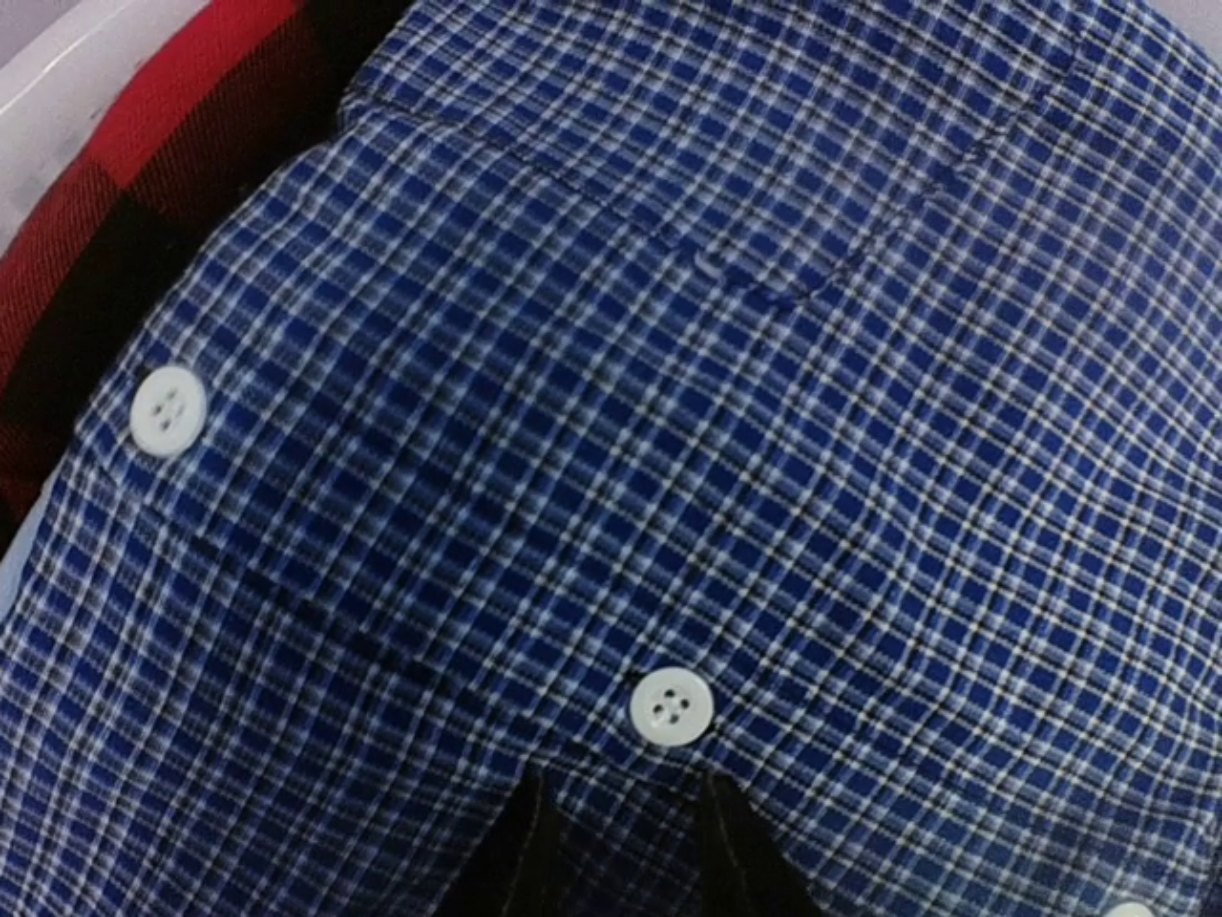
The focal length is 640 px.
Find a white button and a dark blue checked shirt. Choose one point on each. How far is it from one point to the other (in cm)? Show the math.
White button: at (673, 698), depth: about 9.5 cm
Dark blue checked shirt: at (760, 348), depth: about 9.8 cm
Offset in the image plane: about 5.6 cm
Depth offset = 9.8 - 9.5 = 0.3 cm
Total distance = sqrt(offset in the image plane^2 + depth offset^2) = sqrt(5.6^2 + 0.3^2) = 5.6 cm
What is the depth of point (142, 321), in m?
0.078
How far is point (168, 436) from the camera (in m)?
0.075
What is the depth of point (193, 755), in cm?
7.6
